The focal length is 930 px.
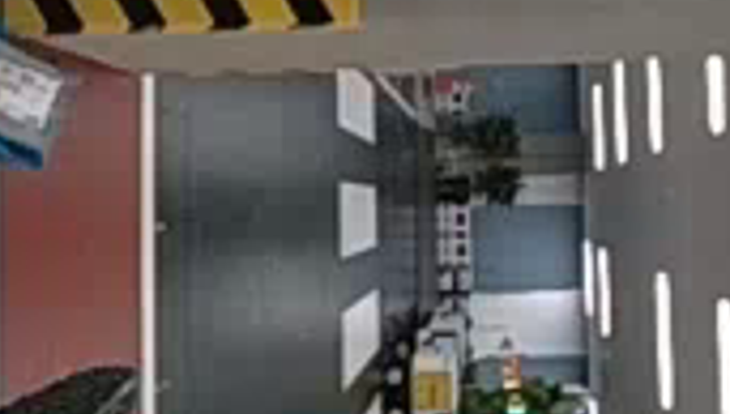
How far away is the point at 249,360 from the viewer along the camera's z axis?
4393 millimetres

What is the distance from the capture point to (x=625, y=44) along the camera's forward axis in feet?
8.155

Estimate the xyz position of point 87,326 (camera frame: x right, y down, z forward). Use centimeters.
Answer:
(-75.9, 32.7, 276.4)

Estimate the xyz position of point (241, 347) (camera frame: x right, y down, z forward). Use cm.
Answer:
(-52.6, 61.5, 429.2)

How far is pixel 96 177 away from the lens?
279.4 cm

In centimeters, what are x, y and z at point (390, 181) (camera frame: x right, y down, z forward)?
(29.6, -27.6, 962.8)

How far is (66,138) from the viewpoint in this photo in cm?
258.5

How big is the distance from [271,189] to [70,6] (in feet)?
8.804

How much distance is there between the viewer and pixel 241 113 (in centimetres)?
429.6

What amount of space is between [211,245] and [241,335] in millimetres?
620

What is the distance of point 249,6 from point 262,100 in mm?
2536

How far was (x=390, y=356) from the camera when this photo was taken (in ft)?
30.743

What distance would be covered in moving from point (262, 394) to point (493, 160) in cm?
666.8

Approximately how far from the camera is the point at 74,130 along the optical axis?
2634 millimetres

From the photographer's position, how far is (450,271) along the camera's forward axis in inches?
428.85

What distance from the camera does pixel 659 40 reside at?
239.0cm

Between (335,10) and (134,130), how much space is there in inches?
46.39
